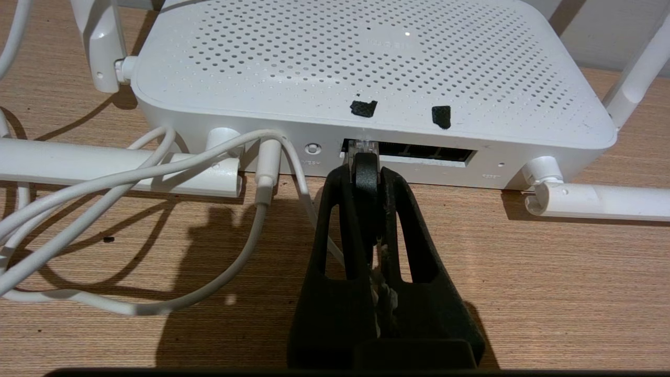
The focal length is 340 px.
Prompt: Q: distance between the surface at (x=333, y=129) and the router at (x=367, y=68)?
[A] 2 centimeters
[B] 4 centimeters
Response: B

Prompt: Q: distance between the surface at (x=663, y=328) and the surface at (x=7, y=177)?
[A] 219 centimeters
[B] 25 centimeters
[C] 52 centimeters
[D] 107 centimeters
Response: B

Prompt: Q: distance between the surface at (x=222, y=306) and the surface at (x=662, y=62)?
[A] 5 centimeters
[B] 22 centimeters
[C] 10 centimeters
Response: B

